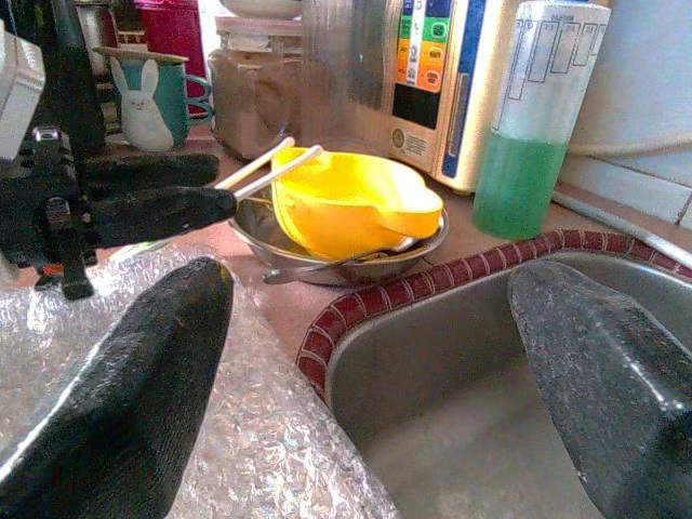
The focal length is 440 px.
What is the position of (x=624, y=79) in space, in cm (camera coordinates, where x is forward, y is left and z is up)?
(42.5, -27.4, 17.0)

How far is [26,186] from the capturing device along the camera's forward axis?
180 mm

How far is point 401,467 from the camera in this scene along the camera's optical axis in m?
0.332

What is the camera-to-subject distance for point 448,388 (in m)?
0.364

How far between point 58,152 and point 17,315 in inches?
3.59

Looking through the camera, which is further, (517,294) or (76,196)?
(76,196)

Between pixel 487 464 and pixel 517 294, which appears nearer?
pixel 517 294

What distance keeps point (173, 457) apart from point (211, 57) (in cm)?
49.6

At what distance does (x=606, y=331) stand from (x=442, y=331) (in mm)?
263

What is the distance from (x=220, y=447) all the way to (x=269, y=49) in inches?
15.09

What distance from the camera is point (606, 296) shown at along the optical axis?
75 mm

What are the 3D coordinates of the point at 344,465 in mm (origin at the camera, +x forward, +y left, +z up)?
(155, 1, -77)

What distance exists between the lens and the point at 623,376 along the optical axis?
0.063m

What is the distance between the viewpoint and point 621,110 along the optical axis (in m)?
0.432

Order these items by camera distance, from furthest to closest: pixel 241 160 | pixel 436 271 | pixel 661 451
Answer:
1. pixel 241 160
2. pixel 436 271
3. pixel 661 451

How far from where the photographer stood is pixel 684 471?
0.183ft

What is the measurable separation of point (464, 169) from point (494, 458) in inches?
9.73

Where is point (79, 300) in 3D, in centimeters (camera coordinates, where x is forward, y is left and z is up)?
(21.0, 13.0, -2.4)

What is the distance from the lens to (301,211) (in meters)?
0.272

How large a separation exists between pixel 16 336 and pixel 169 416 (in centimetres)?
19.1

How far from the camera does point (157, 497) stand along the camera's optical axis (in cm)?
6.5

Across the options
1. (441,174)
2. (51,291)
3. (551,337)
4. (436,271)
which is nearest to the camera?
(551,337)

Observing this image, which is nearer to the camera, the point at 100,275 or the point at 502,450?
the point at 100,275
